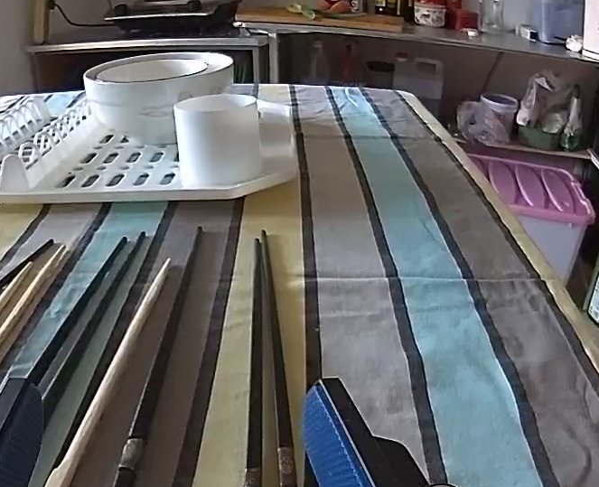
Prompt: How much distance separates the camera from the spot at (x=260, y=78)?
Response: 1429 mm

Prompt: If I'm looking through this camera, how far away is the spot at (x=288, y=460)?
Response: 212 mm

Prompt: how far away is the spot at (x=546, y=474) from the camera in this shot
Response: 209 mm

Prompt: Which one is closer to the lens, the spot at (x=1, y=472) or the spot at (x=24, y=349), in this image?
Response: the spot at (x=1, y=472)

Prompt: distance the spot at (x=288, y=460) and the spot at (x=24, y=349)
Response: 151 mm

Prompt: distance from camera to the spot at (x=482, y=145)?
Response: 1674 mm

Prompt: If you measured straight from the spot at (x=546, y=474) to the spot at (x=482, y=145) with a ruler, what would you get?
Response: 1589 mm

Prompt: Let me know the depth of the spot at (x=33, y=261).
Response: 338 mm

